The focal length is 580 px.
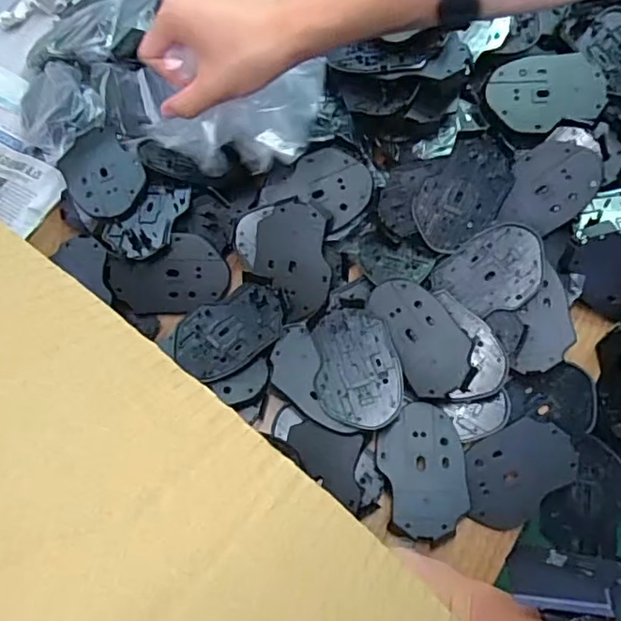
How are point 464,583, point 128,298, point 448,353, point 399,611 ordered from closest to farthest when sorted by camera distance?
point 399,611 < point 464,583 < point 448,353 < point 128,298

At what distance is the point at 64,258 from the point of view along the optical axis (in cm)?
57.0

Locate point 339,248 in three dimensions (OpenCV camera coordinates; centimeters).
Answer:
(2.8, -6.1, 56.6)

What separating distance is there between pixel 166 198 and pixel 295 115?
17.6 cm

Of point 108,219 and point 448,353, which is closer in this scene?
point 448,353

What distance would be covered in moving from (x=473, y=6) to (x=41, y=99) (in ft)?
1.525

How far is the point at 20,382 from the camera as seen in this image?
224 millimetres

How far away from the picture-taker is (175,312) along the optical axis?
56.3 centimetres

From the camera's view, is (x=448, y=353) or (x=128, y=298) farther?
(x=128, y=298)

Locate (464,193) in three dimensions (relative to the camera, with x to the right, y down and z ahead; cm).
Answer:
(14.8, -11.2, 55.3)

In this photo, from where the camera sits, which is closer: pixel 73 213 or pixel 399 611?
pixel 399 611

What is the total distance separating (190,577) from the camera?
0.199 m

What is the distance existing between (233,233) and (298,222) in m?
0.069

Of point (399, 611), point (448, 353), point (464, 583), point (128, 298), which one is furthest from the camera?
point (128, 298)

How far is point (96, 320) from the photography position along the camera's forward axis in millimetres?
274

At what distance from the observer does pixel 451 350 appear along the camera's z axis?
508 millimetres

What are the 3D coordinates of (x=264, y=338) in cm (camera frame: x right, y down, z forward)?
(-4.3, 2.5, 52.7)

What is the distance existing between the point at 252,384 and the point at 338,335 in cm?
8.9

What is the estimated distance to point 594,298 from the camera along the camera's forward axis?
0.543 meters

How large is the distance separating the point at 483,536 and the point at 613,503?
133 mm

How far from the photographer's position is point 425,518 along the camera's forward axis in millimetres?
482

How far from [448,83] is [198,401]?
406mm

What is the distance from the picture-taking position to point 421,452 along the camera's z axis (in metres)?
0.503
